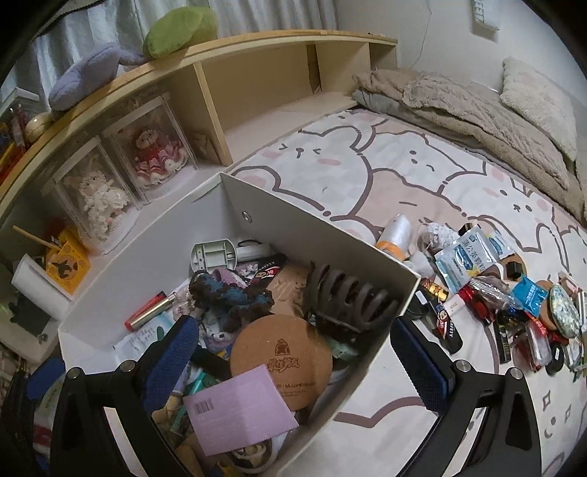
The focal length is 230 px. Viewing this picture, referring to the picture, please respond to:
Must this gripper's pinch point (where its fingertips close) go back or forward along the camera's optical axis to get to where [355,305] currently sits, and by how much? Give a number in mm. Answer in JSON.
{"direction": "forward", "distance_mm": 53}

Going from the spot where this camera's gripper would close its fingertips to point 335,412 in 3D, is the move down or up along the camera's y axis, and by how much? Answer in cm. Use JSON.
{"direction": "down", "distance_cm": 6.1}

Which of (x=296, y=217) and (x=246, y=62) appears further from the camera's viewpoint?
(x=246, y=62)

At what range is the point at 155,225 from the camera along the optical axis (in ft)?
0.759

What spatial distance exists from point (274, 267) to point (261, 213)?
6.9cm

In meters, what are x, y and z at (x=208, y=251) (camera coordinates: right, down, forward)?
(-0.117, -0.002, 0.289)

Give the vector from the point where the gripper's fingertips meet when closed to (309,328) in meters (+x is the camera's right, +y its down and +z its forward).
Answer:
(0.012, 0.036, 0.078)

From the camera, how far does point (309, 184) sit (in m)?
0.429

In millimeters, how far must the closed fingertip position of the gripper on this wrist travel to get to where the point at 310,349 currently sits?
89

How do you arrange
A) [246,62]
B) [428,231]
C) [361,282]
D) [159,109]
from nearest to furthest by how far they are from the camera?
[361,282] → [428,231] → [159,109] → [246,62]

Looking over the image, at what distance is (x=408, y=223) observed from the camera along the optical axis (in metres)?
0.313

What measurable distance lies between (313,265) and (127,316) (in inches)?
10.33

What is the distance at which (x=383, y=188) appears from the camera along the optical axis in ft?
1.360

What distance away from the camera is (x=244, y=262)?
31.1 cm

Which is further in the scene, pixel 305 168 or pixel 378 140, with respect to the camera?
pixel 378 140

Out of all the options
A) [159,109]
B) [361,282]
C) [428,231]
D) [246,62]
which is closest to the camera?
[361,282]

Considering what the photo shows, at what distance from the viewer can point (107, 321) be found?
214 millimetres

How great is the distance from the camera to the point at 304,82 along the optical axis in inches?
30.42

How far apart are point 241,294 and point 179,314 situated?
0.347 ft

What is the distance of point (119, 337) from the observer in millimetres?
236

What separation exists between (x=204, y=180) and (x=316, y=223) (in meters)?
0.348

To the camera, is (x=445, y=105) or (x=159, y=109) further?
(x=445, y=105)

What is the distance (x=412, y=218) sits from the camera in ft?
1.203

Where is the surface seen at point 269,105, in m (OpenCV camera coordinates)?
(-0.097, -0.554, 0.717)

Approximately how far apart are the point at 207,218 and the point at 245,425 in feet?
0.827

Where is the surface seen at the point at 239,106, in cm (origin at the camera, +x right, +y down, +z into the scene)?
(-19.0, -49.7, 63.8)

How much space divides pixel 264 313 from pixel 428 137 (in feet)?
2.188
